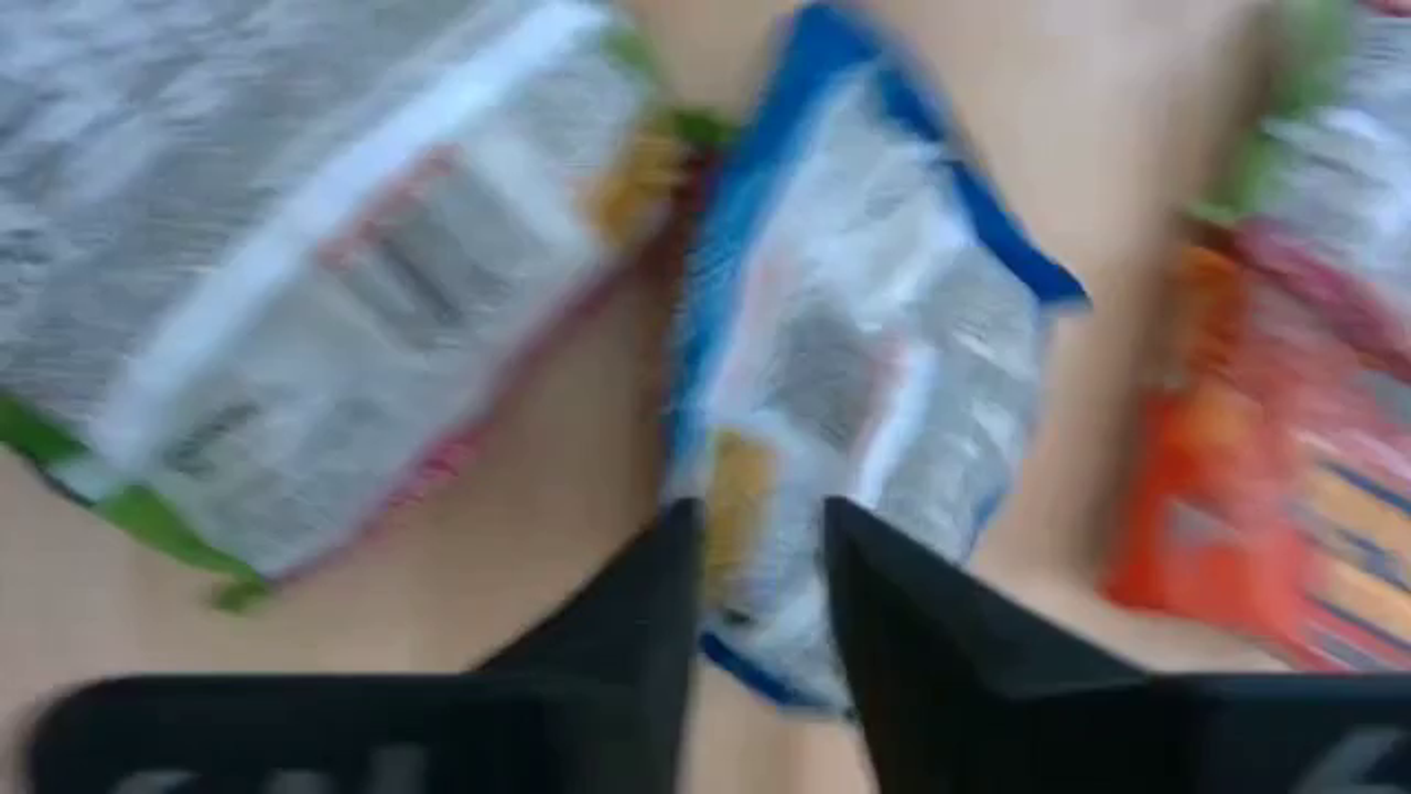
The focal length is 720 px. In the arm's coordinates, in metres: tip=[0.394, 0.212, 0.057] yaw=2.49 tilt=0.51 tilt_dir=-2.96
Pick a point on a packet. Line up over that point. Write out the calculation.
Packet: pixel (874, 290)
Where the gripper would land: (647, 480)
Error right in the picture ≈ 0.032 m
Error up in the picture ≈ 0.041 m
Picture right, in the arm's axes = (cos(yaw), sin(yaw)) = (cos(2.49), sin(2.49)) = (-0.795, 0.606)
Picture up, in the arm's axes = (-sin(yaw), cos(yaw)) = (-0.606, -0.795)
Move = error right * picture right + error up * picture up = 0.032 * (-0.795, 0.606) + 0.041 * (-0.606, -0.795) = (-0.050, -0.013) m
New position = tip + move = (0.394, 0.212) + (-0.050, -0.013) = (0.344, 0.199) m
Distance to move = sqrt((-0.050)^2 + (-0.013)^2) = 0.052 m
Lined up before moving (within 0.02 m)? 0.052 >= 0.02, so no
